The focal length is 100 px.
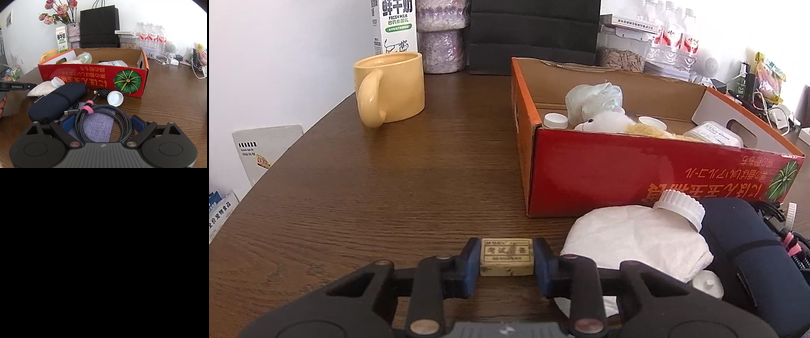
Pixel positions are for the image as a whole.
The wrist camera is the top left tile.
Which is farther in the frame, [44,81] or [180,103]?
[44,81]

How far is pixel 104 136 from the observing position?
0.139 metres

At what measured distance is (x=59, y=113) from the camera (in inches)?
5.95

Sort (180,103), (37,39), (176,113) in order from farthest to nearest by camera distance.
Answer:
(37,39), (180,103), (176,113)

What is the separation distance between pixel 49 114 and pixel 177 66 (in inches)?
24.05

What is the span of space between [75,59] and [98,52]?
0.127 meters

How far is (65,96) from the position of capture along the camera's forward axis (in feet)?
0.565

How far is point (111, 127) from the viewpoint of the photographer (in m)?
0.153

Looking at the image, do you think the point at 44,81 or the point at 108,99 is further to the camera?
the point at 44,81

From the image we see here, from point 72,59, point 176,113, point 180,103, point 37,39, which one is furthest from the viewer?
point 37,39

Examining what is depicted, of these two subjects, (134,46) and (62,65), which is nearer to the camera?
(62,65)

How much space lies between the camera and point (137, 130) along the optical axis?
114 millimetres

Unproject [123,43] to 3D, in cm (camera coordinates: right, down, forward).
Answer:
(11.6, -30.1, 51.4)

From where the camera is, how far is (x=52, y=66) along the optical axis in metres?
0.237

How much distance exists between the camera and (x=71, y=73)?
230mm

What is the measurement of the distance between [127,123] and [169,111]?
0.109 metres

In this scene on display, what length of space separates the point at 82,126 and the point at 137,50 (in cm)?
35.3

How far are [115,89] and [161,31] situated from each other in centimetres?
56.9

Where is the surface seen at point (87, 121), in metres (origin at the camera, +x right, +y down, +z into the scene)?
(-0.028, 0.048, 0.159)

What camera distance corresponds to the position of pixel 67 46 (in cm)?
61.2

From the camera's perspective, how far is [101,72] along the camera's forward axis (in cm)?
20.3

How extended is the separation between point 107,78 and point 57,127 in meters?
0.155

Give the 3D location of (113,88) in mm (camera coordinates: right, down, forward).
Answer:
(22, -11, 220)
